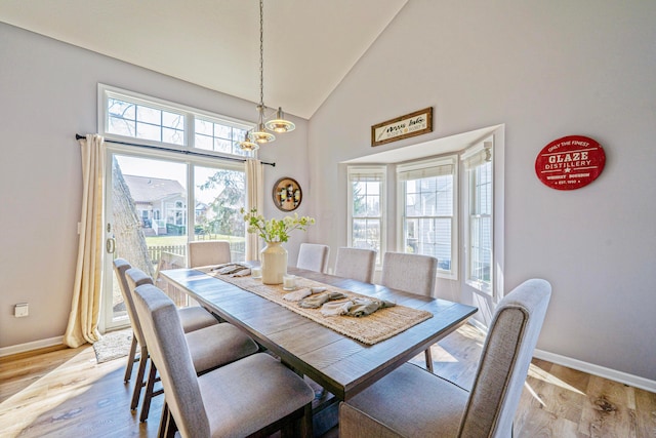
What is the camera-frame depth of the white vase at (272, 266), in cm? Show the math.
Opposite edges: (273, 241), (273, 285)
Actual span across the line of sight ≈ 32.9 cm
Apparent span = 285 - 241 = 44 px
Focal length ≈ 280 px
Depth = focal length * actual span / apparent span = 280 * 32.9 / 44 = 209.4 cm
